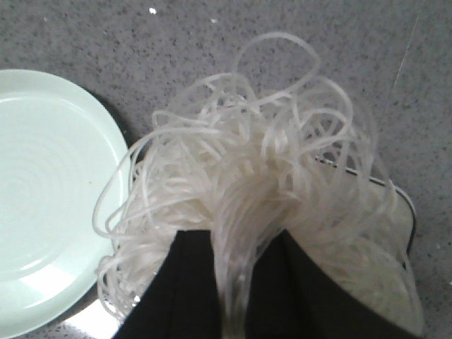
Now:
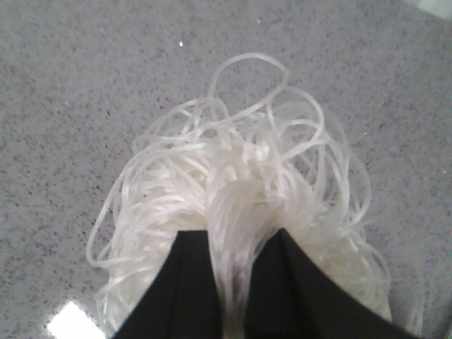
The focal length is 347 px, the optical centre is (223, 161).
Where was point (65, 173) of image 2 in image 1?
out of view
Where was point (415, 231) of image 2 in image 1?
[182, 86]
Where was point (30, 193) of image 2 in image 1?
out of view
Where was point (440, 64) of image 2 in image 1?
out of view
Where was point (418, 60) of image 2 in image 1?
out of view
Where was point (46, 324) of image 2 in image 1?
out of view
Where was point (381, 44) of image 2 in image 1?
out of view
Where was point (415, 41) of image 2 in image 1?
out of view
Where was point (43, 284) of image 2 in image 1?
out of view
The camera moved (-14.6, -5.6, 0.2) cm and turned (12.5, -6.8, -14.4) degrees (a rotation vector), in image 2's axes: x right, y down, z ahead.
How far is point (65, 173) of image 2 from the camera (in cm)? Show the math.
Same point in image 1: out of view, so can't triangulate
Estimated depth ≈ 30.9 cm
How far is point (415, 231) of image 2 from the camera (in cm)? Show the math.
Same point in image 1: (182, 86)
Lens distortion: small
Corrected for the turn = (182, 86) rotated by (-12.5, 6.8, 14.4) degrees = (234, 160)
Disparity in x = 234 - 415 = -181 px
Pixels from centre = 234 - 223 = 11 px
Depth = (focal length × move right - pixels from centre × move ahead) / disparity = (347 × (-14.6) - 11 × 0.2) / (-181) = (-5066.2 - 2.2) / (-181) = -5068.4 / (-181) = 28.0 cm
